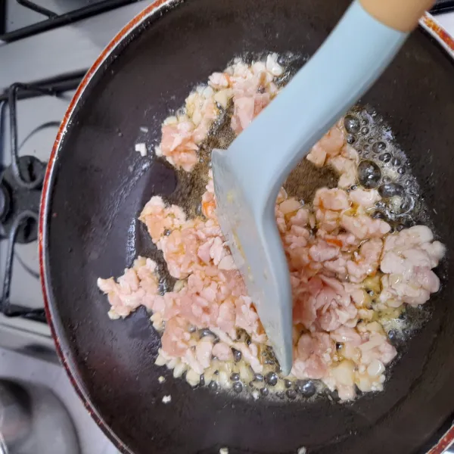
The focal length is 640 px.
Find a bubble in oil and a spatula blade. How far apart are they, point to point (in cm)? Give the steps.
Bubble in oil: at (368, 174), depth ~ 32.6 cm
Spatula blade: at (256, 254), depth ~ 27.1 cm
Gap across the image ~ 7.1 cm
Depth gap = 32.6 - 27.1 = 5.5 cm
Total distance = sqrt(gap across the image**2 + depth gap**2) = sqrt(7.1**2 + 5.5**2) = 9.0 cm
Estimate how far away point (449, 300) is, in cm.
30.4
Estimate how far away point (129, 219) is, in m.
0.36
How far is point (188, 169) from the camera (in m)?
0.35
